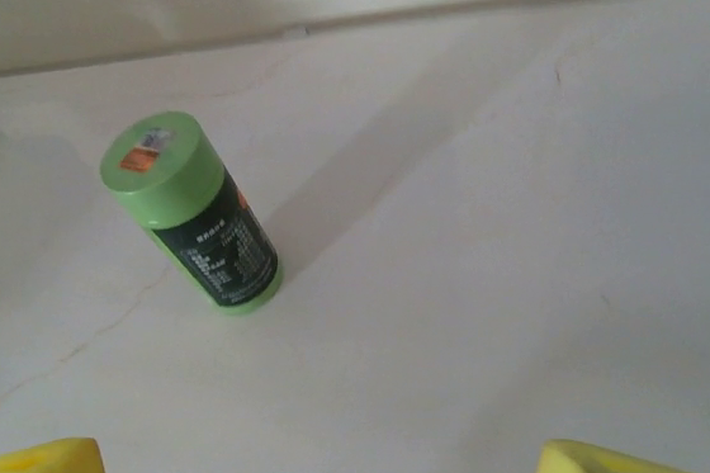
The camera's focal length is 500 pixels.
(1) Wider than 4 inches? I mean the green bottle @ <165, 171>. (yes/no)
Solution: No
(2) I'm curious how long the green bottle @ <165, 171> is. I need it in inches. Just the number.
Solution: 4.5
